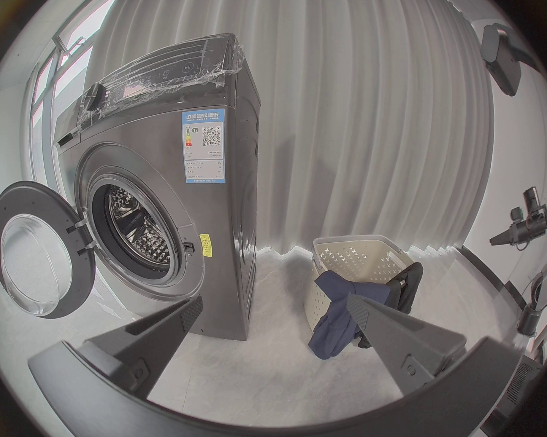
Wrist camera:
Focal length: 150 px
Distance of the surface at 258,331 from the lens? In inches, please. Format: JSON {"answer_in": 21.1}
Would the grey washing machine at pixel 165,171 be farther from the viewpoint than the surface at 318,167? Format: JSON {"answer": false}
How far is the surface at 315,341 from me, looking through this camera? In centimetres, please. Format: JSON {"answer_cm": 40.8}
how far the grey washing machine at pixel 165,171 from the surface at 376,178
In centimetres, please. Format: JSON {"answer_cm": 101.0}
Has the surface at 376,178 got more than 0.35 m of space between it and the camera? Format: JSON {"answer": true}
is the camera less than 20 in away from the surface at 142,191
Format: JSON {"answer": true}
